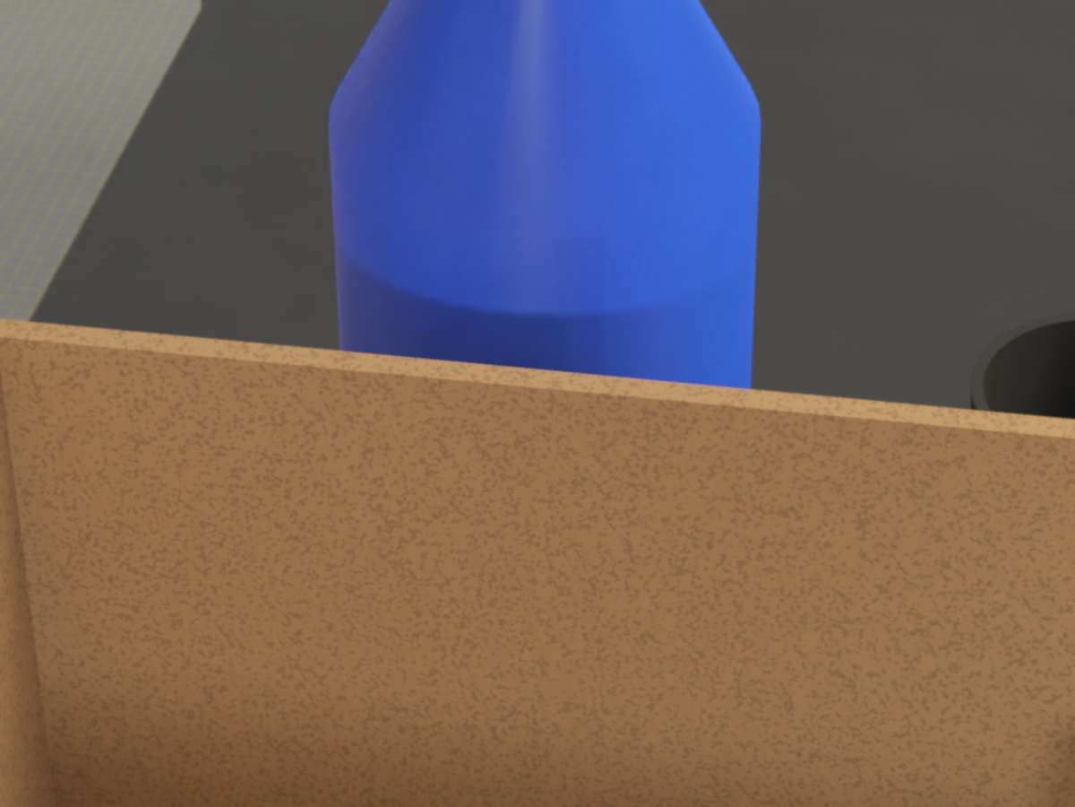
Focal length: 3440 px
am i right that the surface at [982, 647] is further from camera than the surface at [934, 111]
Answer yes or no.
No.
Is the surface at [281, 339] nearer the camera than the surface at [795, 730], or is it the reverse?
surface at [795, 730]
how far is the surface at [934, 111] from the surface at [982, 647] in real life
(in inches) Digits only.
19.1
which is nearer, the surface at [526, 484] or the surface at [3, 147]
surface at [526, 484]
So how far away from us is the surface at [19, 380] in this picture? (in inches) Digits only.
26.3
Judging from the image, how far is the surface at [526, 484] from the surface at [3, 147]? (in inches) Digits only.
88.0
